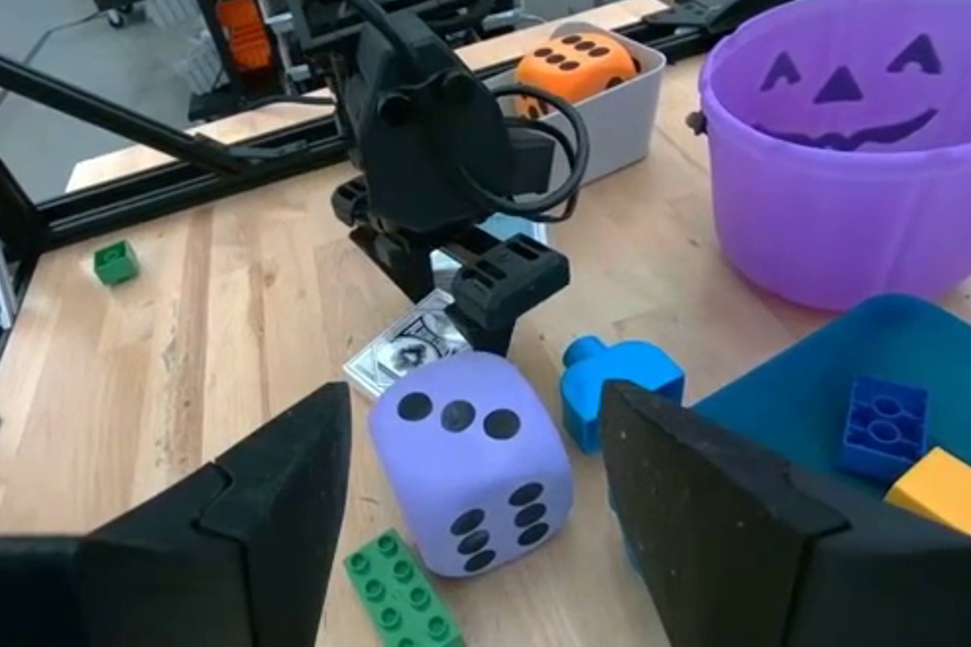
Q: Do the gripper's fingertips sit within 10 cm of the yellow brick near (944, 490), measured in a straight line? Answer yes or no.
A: no
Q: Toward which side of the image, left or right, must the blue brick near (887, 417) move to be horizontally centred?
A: left
